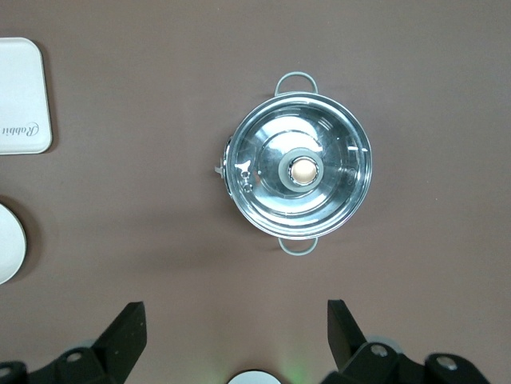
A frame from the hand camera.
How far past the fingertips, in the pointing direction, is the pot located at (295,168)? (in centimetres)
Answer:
Approximately 30.8 cm.
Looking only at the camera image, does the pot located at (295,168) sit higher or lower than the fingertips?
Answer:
In the camera image, the pot located at (295,168) appears higher than the fingertips.
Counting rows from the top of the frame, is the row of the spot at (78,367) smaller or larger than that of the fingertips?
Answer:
The row number is larger for the spot at (78,367).
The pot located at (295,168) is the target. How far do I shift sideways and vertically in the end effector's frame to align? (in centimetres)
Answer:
Move the gripper 7.1 cm right and 6.2 cm up.
